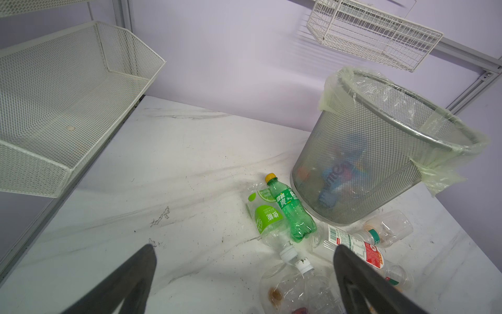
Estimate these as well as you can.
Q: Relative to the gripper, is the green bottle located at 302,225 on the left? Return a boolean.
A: False
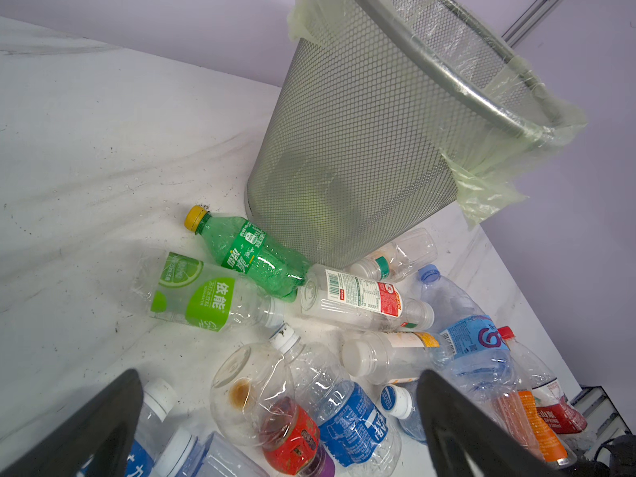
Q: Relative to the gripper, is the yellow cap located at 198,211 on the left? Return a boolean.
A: True
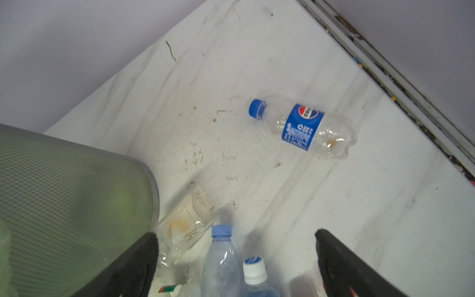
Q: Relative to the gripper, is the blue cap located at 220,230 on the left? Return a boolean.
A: True
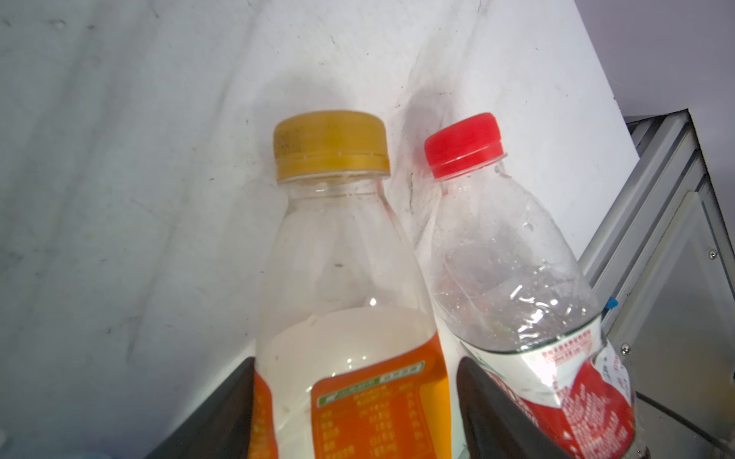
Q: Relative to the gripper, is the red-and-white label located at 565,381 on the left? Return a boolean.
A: False
